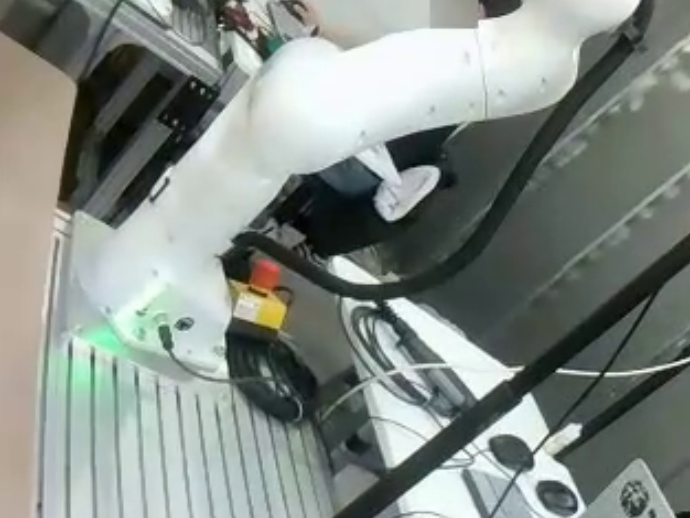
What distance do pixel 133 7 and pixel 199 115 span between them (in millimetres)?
337

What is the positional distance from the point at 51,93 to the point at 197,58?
1.047 metres

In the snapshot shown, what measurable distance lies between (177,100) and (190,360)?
119.1cm

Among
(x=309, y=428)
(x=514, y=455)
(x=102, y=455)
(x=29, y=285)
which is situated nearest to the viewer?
(x=29, y=285)

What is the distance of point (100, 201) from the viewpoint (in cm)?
218.4

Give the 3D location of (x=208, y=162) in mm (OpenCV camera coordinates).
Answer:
(-152, -110, 878)

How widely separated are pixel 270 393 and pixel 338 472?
0.465ft

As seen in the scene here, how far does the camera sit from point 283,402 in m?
1.066

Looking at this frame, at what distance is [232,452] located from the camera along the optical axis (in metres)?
0.923

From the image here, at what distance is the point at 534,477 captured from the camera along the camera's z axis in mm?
1289

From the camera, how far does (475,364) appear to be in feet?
4.784

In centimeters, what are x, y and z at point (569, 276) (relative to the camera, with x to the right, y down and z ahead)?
(100.2, 6.3, 346.5)

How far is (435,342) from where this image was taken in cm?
138.0

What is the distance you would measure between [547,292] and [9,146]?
3.014 metres

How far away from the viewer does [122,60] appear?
2304mm

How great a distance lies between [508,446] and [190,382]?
1.912ft

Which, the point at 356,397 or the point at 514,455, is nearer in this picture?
the point at 356,397

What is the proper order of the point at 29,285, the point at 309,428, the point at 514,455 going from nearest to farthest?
the point at 29,285, the point at 309,428, the point at 514,455

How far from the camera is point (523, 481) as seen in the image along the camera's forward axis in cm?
124.5

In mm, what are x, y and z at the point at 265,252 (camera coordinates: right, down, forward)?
(-106, -11, 1056)

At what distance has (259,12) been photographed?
247.1 centimetres
